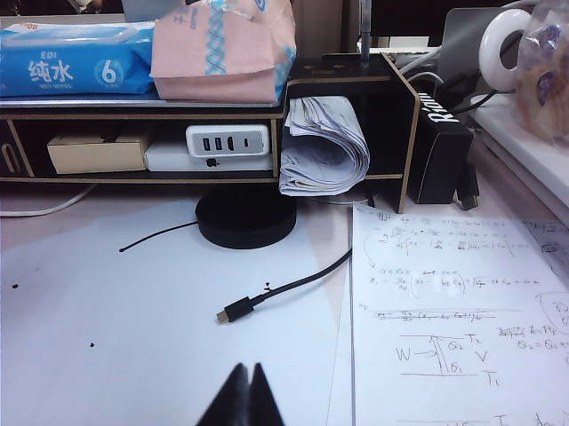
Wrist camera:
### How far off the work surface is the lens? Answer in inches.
8.8

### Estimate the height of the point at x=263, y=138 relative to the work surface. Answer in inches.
3.2

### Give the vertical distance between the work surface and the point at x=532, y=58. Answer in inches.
5.3

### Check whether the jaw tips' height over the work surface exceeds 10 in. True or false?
False.

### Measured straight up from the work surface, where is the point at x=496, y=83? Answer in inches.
3.7

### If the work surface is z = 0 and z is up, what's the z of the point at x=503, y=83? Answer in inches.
3.7

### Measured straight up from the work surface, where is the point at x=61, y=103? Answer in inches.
4.6

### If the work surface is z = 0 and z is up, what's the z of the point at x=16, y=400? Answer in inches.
0.0

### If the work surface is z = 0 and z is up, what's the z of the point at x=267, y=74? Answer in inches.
5.6

